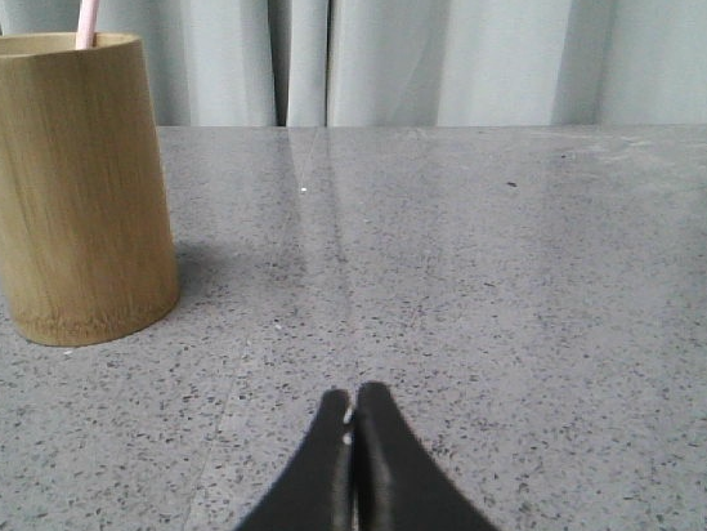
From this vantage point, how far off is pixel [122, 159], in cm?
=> Maybe 26.9 cm.
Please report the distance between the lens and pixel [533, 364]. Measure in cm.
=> Roughly 27.9 cm from the viewpoint.
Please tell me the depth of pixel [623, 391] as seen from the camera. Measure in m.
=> About 0.262 m from the camera.
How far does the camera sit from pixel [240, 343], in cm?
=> I'd estimate 29.4 cm.
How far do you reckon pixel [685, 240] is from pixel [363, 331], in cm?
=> Roughly 22.6 cm in a straight line.
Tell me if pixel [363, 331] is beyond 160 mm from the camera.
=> yes
